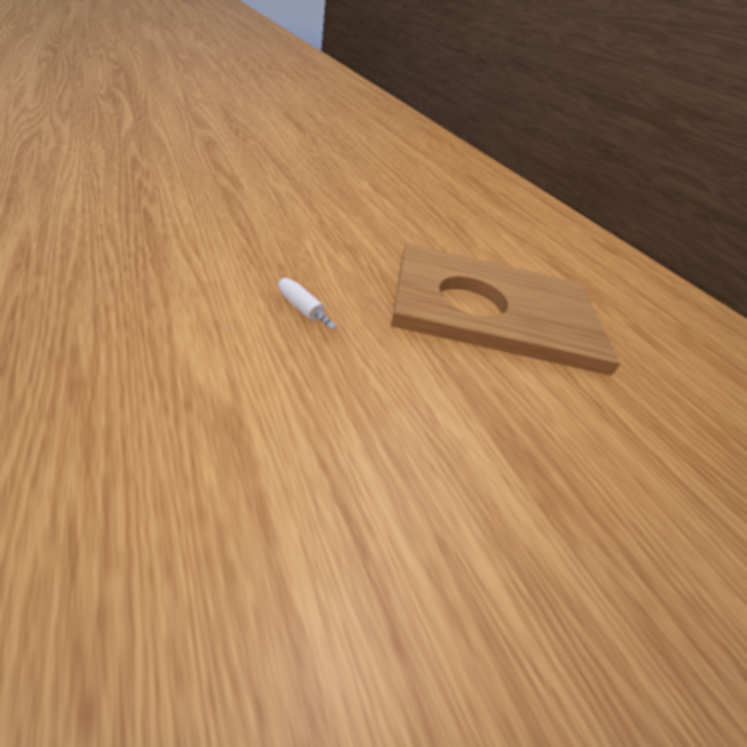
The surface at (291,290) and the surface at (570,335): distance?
About 145 mm
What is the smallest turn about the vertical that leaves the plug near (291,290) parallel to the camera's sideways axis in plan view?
About 48°
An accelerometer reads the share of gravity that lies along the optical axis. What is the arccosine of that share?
About 48°
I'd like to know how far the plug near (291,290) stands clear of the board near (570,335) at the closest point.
About 30 mm
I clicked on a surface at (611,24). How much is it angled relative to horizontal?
About 90°
